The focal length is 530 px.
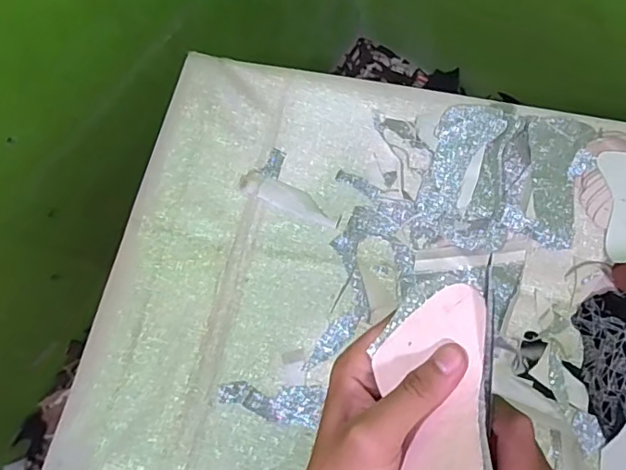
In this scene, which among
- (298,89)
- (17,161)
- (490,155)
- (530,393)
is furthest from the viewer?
(17,161)

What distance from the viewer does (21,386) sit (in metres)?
1.293

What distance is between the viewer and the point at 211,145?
0.787 meters

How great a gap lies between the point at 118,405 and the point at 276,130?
416 millimetres

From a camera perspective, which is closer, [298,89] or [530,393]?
[530,393]

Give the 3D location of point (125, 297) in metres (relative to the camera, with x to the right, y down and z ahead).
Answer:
(-0.237, 0.079, 0.742)

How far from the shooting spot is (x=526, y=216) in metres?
0.694

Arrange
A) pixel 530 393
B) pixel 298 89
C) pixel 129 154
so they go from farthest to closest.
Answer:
pixel 129 154 > pixel 298 89 > pixel 530 393

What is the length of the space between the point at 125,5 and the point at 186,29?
0.172 m

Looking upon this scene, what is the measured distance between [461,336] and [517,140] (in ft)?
1.718

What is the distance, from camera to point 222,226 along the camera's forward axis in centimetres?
76.6

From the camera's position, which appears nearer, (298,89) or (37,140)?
(298,89)

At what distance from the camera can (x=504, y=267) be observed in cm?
68.1

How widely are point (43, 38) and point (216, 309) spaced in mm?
469

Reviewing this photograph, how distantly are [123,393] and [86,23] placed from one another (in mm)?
550

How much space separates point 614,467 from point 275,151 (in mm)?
604

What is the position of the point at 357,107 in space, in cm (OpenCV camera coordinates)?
(7.0, -19.1, 78.6)

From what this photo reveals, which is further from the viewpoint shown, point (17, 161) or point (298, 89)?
point (17, 161)

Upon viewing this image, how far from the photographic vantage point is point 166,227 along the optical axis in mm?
765

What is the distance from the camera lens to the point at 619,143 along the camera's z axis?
2.265ft

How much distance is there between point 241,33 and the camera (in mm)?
1224

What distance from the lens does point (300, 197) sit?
30.05 inches

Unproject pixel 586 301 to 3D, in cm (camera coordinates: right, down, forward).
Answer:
(35.7, 8.7, 65.3)
